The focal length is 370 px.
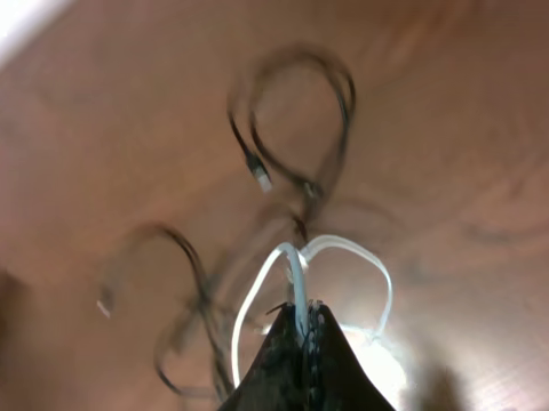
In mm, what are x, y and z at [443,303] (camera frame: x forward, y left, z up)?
(370, -173, -100)

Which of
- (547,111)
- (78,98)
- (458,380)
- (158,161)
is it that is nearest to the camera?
(547,111)

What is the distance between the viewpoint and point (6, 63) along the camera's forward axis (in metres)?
0.563

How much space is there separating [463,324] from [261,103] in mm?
323

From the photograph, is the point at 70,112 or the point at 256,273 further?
the point at 70,112

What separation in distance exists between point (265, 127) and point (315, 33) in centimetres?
11.6

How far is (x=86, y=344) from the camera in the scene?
0.525 meters

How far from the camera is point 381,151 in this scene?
0.386 m

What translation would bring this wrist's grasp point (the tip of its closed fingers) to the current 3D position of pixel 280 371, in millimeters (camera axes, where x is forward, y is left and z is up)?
(-32, 4, 6)

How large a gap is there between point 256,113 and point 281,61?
0.215 feet

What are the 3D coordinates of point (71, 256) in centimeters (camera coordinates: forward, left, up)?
(53.0, 28.0, -7.0)

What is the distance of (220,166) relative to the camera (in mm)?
450

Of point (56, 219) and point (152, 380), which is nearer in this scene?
point (152, 380)

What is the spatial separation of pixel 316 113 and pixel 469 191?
17.9cm

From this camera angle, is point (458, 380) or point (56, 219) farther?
point (56, 219)

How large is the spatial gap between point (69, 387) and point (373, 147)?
527 millimetres

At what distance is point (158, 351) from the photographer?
486 millimetres

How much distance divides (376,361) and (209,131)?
0.324 metres

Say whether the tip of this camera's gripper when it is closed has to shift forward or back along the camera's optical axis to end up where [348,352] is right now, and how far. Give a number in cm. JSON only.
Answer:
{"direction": "back", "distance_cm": 2.8}

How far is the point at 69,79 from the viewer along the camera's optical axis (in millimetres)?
524

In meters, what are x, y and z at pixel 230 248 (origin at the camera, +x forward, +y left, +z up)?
(0.448, 0.052, -0.051)

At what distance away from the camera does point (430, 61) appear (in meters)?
0.367

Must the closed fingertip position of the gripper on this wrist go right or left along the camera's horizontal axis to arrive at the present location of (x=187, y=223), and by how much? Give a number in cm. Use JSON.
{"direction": "left", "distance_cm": 11.3}

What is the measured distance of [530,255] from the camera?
0.342 metres

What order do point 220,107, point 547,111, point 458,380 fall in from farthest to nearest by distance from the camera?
point 220,107, point 458,380, point 547,111

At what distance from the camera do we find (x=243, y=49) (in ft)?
1.433

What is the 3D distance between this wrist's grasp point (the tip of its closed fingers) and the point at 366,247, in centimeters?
31.4
